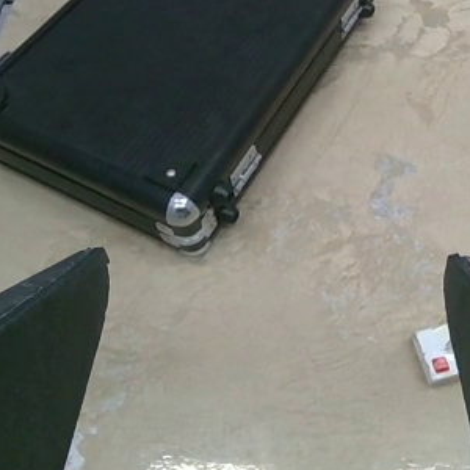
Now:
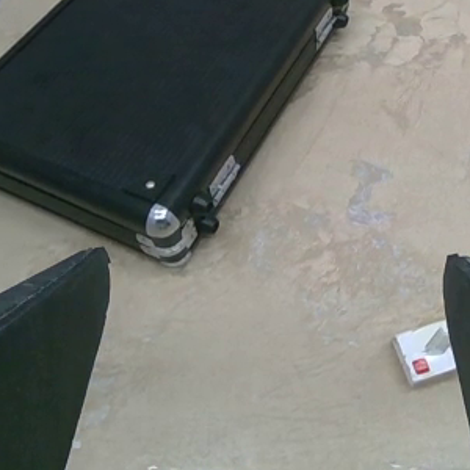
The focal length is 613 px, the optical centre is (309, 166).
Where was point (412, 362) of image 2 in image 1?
[432, 360]
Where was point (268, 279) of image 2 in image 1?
[287, 271]
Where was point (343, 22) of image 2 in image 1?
[369, 12]
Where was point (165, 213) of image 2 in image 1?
[185, 202]
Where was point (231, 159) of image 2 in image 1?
[252, 148]
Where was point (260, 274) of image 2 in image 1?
[280, 266]
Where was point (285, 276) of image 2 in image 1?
[305, 269]
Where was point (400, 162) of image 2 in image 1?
[424, 156]
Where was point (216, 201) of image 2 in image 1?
[237, 191]
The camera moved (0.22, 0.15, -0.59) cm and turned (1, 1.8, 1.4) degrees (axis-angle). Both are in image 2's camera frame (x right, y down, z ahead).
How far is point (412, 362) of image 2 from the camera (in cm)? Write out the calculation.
Match in image 1: (432, 360)
Lens distortion: small
With the camera's turn undone = (432, 360) rotated by (-1, -1.8, -1.4) degrees = (418, 368)
Disparity in x = 418 − 412 = 6 px, too small to triangulate
Depth by eye ≈ 35.9 cm
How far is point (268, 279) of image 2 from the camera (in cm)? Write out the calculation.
Match in image 1: (287, 271)
Lens distortion: small
With the camera's turn undone = (287, 271) rotated by (-1, -1.8, -1.4) degrees = (270, 283)
Disparity in y = 283 − 279 = 4 px, too small to triangulate
Depth by eye ≈ 41.2 cm
